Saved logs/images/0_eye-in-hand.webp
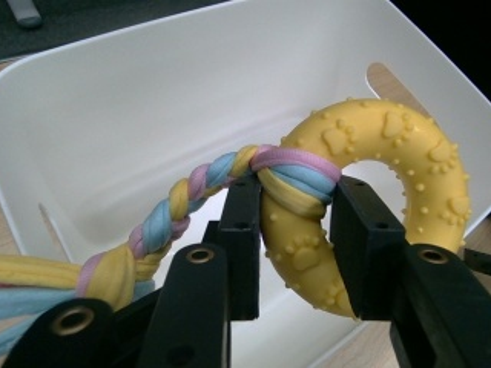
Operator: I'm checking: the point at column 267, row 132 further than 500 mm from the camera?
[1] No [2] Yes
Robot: 1
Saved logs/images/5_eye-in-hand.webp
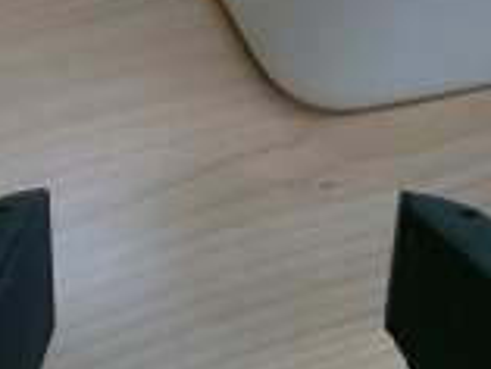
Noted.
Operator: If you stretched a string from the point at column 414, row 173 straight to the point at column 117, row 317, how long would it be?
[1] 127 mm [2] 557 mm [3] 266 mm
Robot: 1
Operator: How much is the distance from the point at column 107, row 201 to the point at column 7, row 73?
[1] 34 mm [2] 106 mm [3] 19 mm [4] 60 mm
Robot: 4
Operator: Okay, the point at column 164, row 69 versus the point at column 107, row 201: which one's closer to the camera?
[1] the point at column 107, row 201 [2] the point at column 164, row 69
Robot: 1
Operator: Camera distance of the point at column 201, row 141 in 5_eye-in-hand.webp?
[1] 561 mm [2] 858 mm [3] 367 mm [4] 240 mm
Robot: 4
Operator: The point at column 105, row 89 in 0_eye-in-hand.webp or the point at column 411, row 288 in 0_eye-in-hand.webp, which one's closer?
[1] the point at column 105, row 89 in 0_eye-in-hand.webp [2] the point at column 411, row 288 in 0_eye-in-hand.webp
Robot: 2
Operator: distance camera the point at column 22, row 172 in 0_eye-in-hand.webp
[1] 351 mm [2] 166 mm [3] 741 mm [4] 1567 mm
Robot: 2
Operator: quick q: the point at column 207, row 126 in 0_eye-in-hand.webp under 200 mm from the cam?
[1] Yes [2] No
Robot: 2
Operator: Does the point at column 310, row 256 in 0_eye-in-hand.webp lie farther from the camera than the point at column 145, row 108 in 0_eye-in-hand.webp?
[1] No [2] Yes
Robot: 1
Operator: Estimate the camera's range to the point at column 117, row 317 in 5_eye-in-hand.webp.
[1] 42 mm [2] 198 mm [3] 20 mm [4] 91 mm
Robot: 2
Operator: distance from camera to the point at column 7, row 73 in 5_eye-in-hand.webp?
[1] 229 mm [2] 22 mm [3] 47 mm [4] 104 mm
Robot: 1
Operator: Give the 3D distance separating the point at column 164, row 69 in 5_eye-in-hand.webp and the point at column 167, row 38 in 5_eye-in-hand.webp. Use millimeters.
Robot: 16 mm.
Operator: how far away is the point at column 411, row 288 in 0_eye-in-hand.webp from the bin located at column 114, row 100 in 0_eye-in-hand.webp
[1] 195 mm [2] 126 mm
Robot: 1
